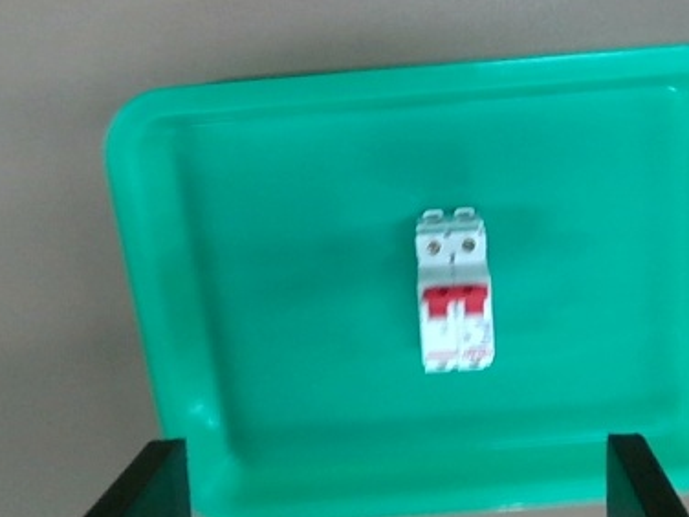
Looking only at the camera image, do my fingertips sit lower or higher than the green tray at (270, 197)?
Lower
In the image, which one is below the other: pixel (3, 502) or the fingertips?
Pixel (3, 502)
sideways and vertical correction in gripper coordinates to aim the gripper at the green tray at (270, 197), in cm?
8.3 cm left, 2.9 cm up
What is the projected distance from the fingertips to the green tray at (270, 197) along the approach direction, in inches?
Around 9.2 in
